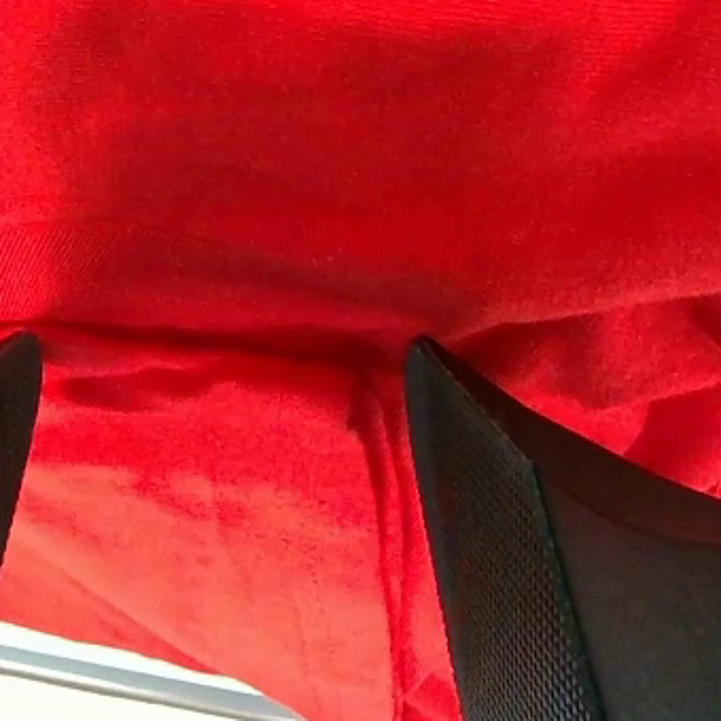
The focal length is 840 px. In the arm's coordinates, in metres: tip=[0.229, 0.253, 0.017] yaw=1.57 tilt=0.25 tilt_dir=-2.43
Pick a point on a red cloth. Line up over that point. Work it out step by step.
Red cloth: at (230, 68)
Going straight down, the gripper lands at: (219, 355)
Offset right in the picture ≈ 0.003 m
Offset up in the picture ≈ 0.058 m
Picture right, in the arm's axes = (cos(yaw), sin(yaw)) = (cos(1.57), sin(1.57)) = (0.001, 1.000)
Picture up, in the arm's axes = (-sin(yaw), cos(yaw)) = (-1.000, 0.001)
Move = offset right × picture right + offset up × picture up = 0.003 × (0.001, 1.000) + 0.058 × (-1.000, 0.001) = (-0.058, 0.003) m
Target = tip + move = (0.229, 0.253) + (-0.058, 0.003) = (0.171, 0.256) m
Length of the move = √((-0.058)² + 0.003²) = 0.058 m
Lined up already (within 0.02 m)? 0.058 ≥ 0.02, so no
